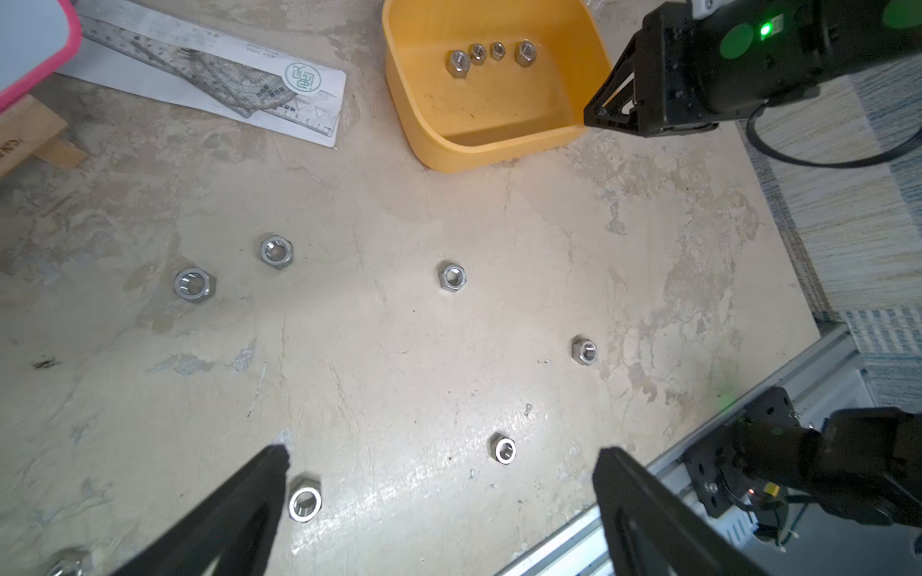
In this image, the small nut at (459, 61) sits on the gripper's right.
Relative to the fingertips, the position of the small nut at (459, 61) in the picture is higher.
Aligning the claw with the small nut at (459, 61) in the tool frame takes 0.01 m to the right and 0.13 m up.
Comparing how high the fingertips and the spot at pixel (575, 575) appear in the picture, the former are higher.
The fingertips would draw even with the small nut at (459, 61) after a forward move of 0.36 m.
